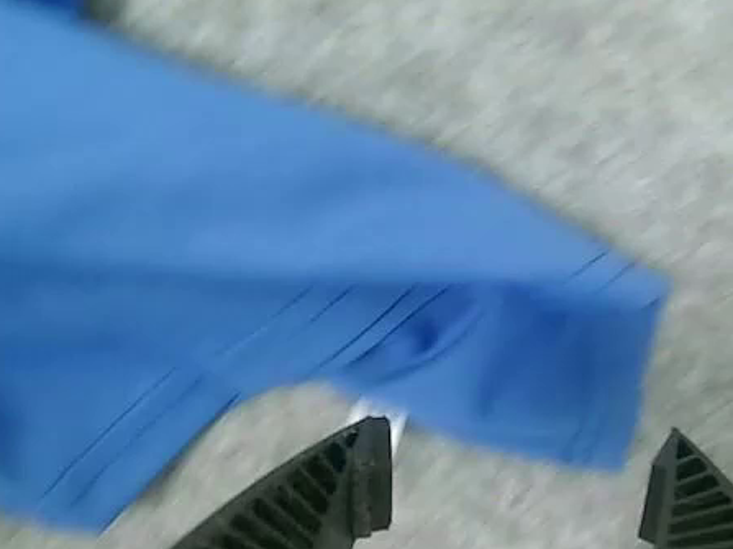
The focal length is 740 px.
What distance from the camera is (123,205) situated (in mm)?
208

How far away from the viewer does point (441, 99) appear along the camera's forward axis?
0.207 meters

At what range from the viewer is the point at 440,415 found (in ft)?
0.702

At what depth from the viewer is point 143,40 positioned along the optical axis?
20.6 centimetres

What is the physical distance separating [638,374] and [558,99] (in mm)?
84

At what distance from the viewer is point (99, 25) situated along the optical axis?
20.6 centimetres

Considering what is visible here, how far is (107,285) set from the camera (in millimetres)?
211

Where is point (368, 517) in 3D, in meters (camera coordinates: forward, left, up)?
(0.120, 0.000, -0.040)

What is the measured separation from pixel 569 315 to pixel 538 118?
0.187ft

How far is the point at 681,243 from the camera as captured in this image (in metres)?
0.210

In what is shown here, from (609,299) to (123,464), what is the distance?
0.482 ft

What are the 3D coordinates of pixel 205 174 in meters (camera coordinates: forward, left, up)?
(0.209, 0.043, 0.027)

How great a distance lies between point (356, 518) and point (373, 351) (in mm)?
96

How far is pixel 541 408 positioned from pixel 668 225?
65 mm

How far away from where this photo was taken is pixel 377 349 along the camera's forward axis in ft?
0.695

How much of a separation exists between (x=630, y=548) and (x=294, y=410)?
112mm

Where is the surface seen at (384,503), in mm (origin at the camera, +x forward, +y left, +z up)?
(124, -3, -39)

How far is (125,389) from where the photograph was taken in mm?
214
